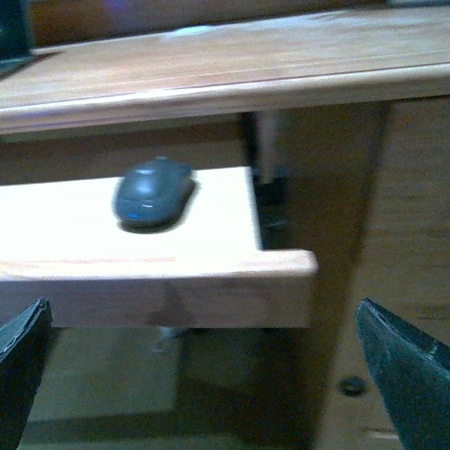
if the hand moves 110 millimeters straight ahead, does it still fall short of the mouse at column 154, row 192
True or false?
true
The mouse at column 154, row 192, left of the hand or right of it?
left
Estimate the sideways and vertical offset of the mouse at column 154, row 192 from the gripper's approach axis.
21 millimeters to the left / 51 millimeters down
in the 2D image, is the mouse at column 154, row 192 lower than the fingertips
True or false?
false
